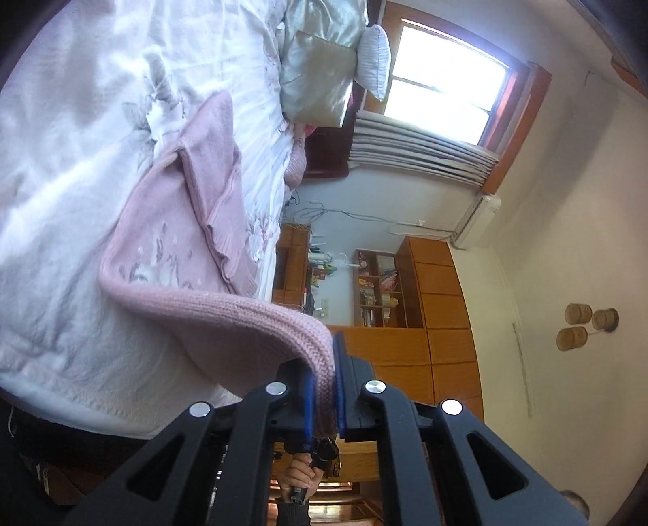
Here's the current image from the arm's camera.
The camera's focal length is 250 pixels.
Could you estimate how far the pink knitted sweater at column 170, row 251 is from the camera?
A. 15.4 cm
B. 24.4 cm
B. 24.4 cm
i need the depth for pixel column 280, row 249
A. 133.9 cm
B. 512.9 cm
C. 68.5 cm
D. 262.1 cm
D. 262.1 cm
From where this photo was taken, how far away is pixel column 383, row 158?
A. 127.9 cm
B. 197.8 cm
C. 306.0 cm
B. 197.8 cm
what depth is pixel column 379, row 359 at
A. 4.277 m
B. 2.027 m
B. 2.027 m
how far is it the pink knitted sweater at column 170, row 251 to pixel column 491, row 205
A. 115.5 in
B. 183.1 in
A. 115.5 in
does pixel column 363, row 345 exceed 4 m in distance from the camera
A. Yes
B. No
B. No
